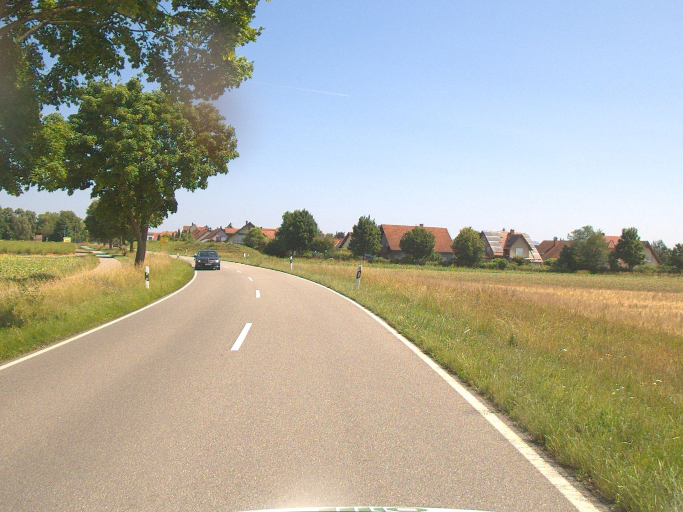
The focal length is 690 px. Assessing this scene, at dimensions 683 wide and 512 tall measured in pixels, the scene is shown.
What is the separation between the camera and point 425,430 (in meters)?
5.99

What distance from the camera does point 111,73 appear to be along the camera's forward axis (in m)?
14.1

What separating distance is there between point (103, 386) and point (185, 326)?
6173 mm

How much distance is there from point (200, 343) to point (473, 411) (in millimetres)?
5984

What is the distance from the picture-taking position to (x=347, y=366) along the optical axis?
30.3 feet

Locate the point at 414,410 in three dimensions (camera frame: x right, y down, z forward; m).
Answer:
(0.70, 1.42, 6.67)

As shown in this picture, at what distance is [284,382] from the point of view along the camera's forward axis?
8.11 meters

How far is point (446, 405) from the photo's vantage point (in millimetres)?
6924

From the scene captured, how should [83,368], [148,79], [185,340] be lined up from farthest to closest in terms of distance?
[148,79] > [185,340] > [83,368]

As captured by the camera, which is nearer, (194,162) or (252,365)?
(252,365)

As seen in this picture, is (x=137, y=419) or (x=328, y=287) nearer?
(x=137, y=419)

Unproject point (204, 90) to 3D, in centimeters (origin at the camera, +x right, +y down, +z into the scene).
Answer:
(-297, -343, 1489)

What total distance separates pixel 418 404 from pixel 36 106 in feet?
30.2

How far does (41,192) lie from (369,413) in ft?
41.3

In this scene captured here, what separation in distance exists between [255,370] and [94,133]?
30.9 metres

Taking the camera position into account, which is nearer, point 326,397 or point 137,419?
point 137,419

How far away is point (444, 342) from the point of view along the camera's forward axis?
34.1ft

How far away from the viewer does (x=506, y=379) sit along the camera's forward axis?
7.06 m

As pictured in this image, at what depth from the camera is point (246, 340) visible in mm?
11807

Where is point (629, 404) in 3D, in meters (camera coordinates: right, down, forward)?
(2.67, 1.32, 6.43)

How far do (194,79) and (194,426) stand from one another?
32.5 feet

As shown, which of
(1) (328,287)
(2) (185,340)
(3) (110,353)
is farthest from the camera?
(1) (328,287)

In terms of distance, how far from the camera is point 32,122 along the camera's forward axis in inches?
558
